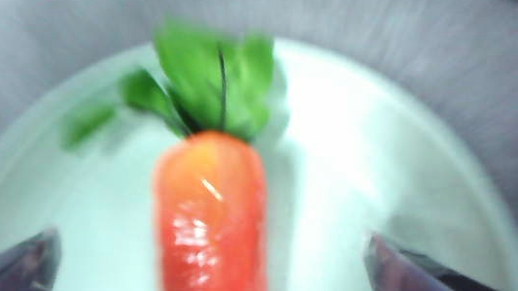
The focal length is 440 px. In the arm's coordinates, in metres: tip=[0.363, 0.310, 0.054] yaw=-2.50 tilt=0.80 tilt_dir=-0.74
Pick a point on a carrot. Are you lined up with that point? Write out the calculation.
Carrot: at (212, 234)
Spot straight below the gripper: (214, 239)
Error right in the picture ≈ -0.001 m
Error up in the picture ≈ 0.002 m
Picture right, in the arm's axes = (cos(yaw), sin(yaw)) = (cos(-2.50), sin(-2.50)) = (-0.801, -0.598)
Picture up, in the arm's axes = (-sin(yaw), cos(yaw)) = (0.598, -0.801)
Move = error right * picture right + error up * picture up = -0.001 * (-0.801, -0.598) + 0.002 * (0.598, -0.801) = (0.002, -0.001) m
Target = tip + move = (0.363, 0.310) + (0.002, -0.001) = (0.365, 0.309) m
Length of the move = sqrt(0.002^2 + (-0.001)^2) = 0.002 m
Lined up (within 0.02 m)? 0.002 < 0.02, so yes
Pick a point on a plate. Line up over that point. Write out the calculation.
Plate: at (362, 196)
Spot straight below the gripper: (214, 239)
Error right in the picture ≈ 0.051 m
Error up in the picture ≈ 0.024 m
Picture right, in the arm's axes = (cos(yaw), sin(yaw)) = (cos(-2.50), sin(-2.50)) = (-0.801, -0.598)
Picture up, in the arm's axes = (-sin(yaw), cos(yaw)) = (0.598, -0.801)
Move = error right * picture right + error up * picture up = 0.051 * (-0.801, -0.598) + 0.024 * (0.598, -0.801) = (-0.026, -0.050) m
Target = tip + move = (0.363, 0.310) + (-0.026, -0.050) = (0.337, 0.260) m
Length of the move = sqrt((-0.026)^2 + (-0.050)^2) = 0.056 m
Lined up already (within 0.02 m)? 0.056 >= 0.02, so no
